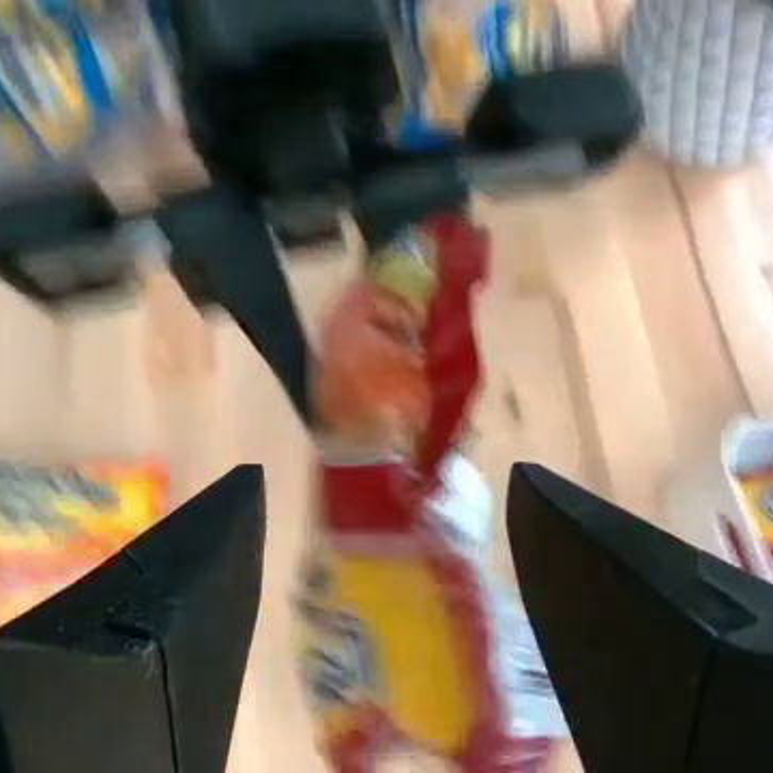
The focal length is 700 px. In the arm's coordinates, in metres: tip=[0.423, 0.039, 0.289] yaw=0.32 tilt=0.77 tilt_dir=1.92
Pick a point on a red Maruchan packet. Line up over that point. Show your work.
Red Maruchan packet: at (419, 658)
Where the gripper would land: (391, 551)
Gap right in the picture ~ 0.006 m
Gap up in the picture ~ -0.021 m
Picture right, in the arm's axes = (cos(yaw), sin(yaw)) = (cos(0.32), sin(0.32)) = (0.949, 0.315)
Picture up, in the arm's axes = (-sin(yaw), cos(yaw)) = (-0.315, 0.949)
Move = gap right * picture right + gap up * picture up = 0.006 * (0.949, 0.315) + (-0.021) * (-0.315, 0.949) = (0.012, -0.018) m
New position = tip + move = (0.423, 0.039) + (0.012, -0.018) = (0.435, 0.021) m
Distance to move = sqrt(0.012**2 + (-0.018)**2) = 0.022 m
Lined up before moving (within 0.02 m)? 0.022 >= 0.02, so no
